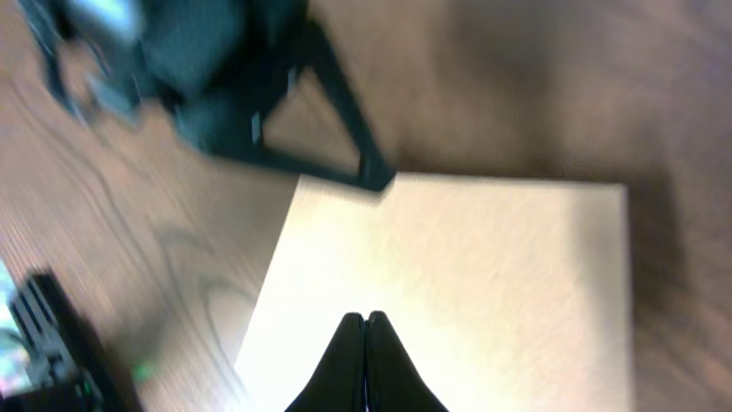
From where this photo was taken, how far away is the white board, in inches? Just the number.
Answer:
7.4
